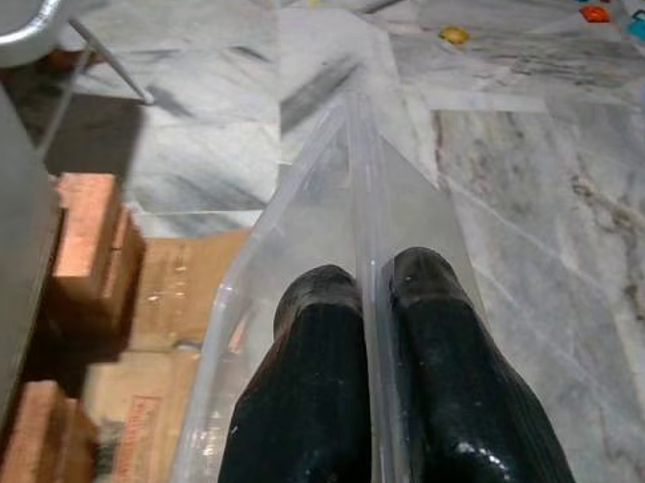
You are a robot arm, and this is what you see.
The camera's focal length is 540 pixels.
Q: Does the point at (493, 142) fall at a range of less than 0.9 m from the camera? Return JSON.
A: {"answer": false}
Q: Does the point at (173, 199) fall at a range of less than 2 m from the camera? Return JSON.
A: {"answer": true}
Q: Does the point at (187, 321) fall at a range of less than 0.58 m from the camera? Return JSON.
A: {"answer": false}
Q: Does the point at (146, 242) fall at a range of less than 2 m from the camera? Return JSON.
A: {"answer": true}
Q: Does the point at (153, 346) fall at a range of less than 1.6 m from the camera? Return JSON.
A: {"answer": true}
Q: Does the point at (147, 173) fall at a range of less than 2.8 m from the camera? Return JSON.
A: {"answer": true}
